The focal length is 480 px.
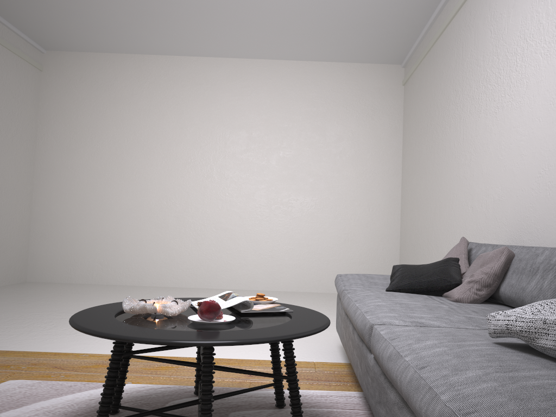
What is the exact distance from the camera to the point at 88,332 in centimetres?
146

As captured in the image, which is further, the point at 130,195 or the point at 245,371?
the point at 130,195

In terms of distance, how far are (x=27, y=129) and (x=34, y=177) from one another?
0.66 m

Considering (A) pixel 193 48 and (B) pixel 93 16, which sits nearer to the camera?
(B) pixel 93 16

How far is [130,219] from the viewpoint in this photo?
6605 millimetres

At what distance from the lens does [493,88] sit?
364 centimetres

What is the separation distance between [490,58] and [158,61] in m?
4.66

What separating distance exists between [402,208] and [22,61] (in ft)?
17.6

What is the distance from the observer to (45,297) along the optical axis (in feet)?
17.0

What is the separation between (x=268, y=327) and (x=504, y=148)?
2516 millimetres

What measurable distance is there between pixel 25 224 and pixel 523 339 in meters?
6.70

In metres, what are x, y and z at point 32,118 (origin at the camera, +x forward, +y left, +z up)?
(6.54, 3.60, 1.24)

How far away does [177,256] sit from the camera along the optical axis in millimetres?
6583

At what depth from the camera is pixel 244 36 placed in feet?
19.7

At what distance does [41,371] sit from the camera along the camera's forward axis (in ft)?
8.19

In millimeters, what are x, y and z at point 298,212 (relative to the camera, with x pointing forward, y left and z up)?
(6629, -23, -41)

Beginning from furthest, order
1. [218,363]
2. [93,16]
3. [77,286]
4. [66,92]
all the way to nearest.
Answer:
[66,92] → [77,286] → [93,16] → [218,363]

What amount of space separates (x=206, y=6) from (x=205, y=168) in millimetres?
2195

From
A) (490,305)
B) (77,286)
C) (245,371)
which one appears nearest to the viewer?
(245,371)

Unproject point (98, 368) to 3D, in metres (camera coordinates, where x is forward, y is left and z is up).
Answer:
(2.57, 1.06, -0.86)

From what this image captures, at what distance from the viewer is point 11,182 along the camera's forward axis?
20.0 feet

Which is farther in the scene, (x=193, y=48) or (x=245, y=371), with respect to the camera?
(x=193, y=48)

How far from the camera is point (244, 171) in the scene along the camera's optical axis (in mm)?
6655
